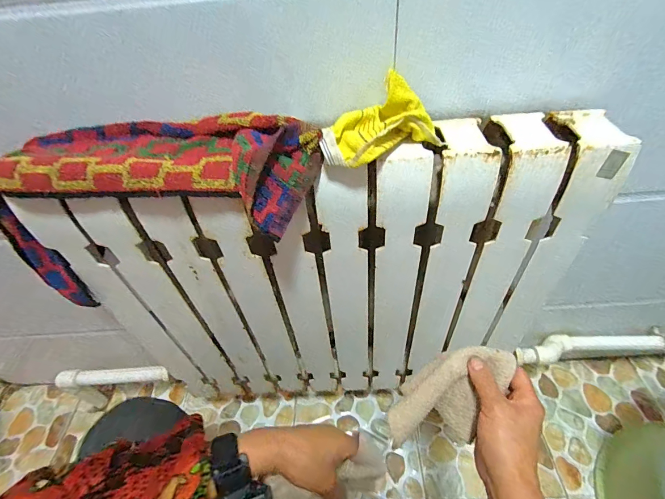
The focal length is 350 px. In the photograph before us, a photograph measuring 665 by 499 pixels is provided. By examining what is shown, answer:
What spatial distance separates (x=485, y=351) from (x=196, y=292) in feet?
1.296

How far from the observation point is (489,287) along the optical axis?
50.1 centimetres

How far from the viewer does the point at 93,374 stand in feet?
2.566

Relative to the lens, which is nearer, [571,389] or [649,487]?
[649,487]

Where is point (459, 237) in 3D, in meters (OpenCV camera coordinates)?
(0.158, -0.015, 0.428)

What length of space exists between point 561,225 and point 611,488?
2.192 feet

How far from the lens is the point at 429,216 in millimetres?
405

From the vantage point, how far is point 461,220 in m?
0.409

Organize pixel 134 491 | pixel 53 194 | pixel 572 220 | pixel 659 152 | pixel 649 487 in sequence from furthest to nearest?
pixel 649 487
pixel 659 152
pixel 572 220
pixel 53 194
pixel 134 491

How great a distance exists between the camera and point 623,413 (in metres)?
0.811

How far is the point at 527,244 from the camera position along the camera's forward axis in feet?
1.438

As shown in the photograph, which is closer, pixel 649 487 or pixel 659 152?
pixel 659 152

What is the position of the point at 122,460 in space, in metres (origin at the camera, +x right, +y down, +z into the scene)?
(-0.195, 0.196, 0.321)

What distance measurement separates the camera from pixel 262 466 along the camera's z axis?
366 mm

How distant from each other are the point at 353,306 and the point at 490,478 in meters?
0.290

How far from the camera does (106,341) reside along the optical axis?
1025mm

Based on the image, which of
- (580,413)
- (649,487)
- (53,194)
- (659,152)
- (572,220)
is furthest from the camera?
(580,413)

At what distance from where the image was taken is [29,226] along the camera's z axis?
39.9cm

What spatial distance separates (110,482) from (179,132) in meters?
0.354

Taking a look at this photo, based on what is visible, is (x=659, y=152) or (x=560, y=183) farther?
(x=659, y=152)

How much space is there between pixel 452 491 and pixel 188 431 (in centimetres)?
65.1

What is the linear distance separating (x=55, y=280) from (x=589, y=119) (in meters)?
0.683

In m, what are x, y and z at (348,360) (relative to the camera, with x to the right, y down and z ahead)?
(0.031, 0.220, 0.683)
